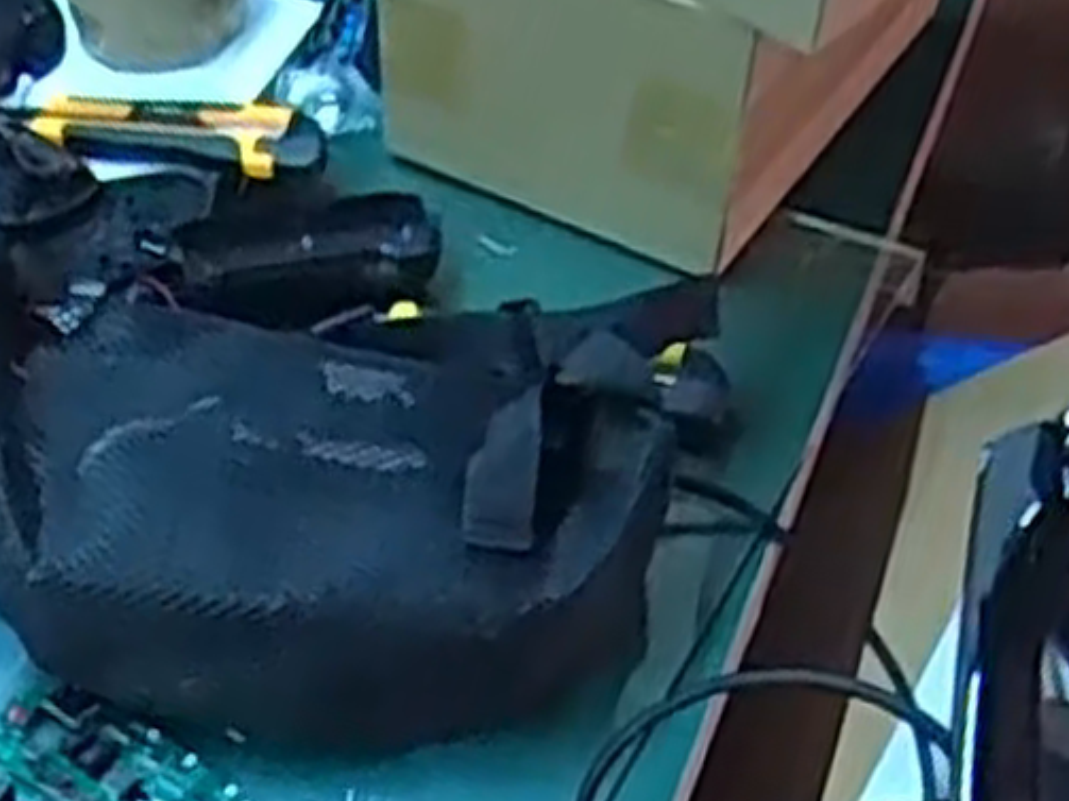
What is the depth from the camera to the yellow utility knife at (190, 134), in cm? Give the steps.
Edge pixels: (16, 113), (327, 149)
Physical size parallel to the image plane ≈ 14.0 cm
Apparent size = √((327 - 16)² + (149 - 113)²) = 313 px
Focal length ≈ 1640 px
Distance from the camera = focal length × physical size / apparent size = 1640 × 14.0 / 313 = 73.4 cm
